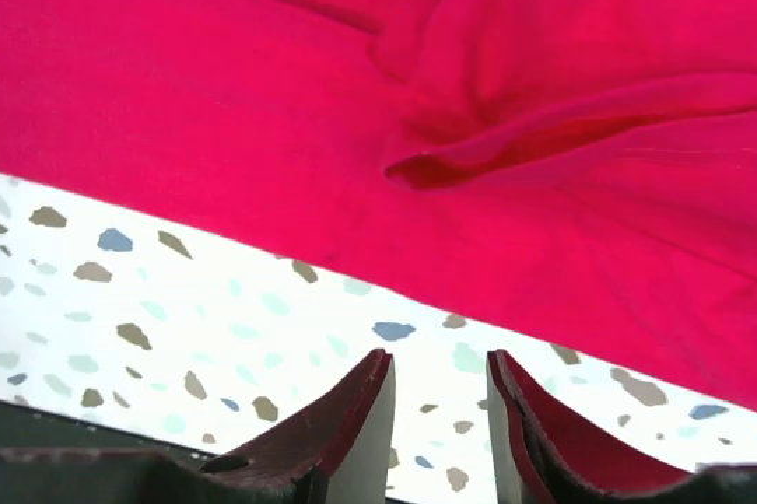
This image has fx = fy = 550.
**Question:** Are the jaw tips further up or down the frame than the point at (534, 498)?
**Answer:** In the frame, the jaw tips appear further up.

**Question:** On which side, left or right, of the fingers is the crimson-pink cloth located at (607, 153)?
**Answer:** Going by the photo, right.

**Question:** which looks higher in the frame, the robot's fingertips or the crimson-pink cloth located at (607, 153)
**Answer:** In the frame, the crimson-pink cloth located at (607, 153) appears higher than the robot's fingertips.

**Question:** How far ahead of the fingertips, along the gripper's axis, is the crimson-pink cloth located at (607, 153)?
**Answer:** Looks like 75 millimeters.

